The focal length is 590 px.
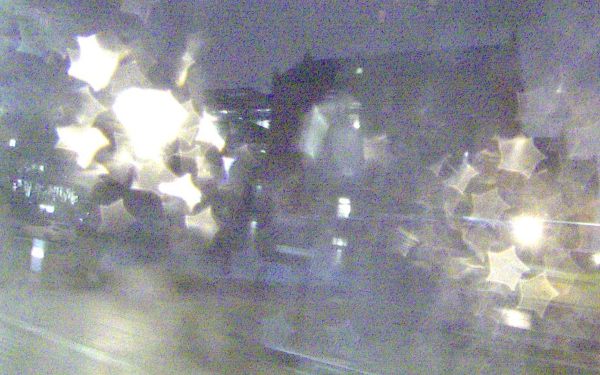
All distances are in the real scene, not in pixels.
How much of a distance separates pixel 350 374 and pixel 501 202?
7509 millimetres

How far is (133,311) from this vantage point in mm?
12137

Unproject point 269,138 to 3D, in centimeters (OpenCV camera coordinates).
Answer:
(-288, -451, 5888)

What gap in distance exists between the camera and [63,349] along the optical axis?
25.2 ft

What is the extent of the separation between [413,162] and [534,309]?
12825mm

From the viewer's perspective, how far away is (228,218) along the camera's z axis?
198 ft

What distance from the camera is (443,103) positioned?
2.20 metres

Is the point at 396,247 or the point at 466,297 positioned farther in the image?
the point at 466,297

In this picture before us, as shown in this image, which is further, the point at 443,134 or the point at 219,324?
the point at 219,324

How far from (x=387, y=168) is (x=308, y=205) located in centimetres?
5280

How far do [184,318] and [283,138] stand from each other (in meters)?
46.4

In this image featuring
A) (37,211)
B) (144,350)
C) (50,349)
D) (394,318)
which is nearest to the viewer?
(394,318)

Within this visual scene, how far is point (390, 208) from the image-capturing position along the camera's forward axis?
2165 millimetres

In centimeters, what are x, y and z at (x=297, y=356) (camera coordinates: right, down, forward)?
(-4, 259, 917)

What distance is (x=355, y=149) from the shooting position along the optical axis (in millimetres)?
52346

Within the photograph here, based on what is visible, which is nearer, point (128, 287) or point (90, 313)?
point (90, 313)

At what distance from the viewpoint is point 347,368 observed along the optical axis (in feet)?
25.8

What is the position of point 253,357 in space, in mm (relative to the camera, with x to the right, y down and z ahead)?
(-710, 2490, 8837)

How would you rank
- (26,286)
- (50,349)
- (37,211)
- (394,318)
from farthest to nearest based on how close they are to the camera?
(37,211)
(26,286)
(50,349)
(394,318)

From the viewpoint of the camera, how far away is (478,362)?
365 inches

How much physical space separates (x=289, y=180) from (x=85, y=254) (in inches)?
1325

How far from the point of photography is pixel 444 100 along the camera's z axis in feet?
7.18

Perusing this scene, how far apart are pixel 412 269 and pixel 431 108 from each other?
59cm
